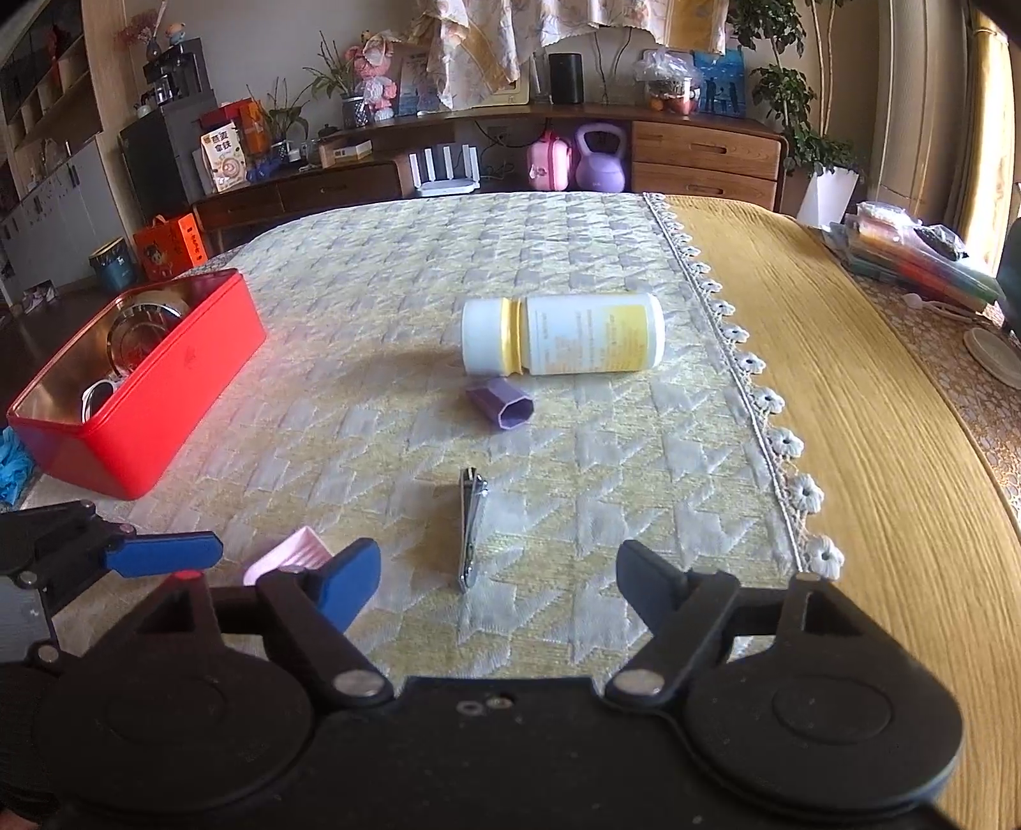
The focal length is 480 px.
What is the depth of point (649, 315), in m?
0.240
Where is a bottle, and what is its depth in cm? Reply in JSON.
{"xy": [565, 334], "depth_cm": 24.4}
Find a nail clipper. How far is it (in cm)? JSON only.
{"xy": [471, 527], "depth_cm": 19.5}
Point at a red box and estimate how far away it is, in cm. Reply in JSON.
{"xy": [173, 389], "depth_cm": 25.2}
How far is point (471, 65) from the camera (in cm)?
137.1
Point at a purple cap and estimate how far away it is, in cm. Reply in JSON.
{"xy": [501, 404], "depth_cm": 23.5}
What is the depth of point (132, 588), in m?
0.185
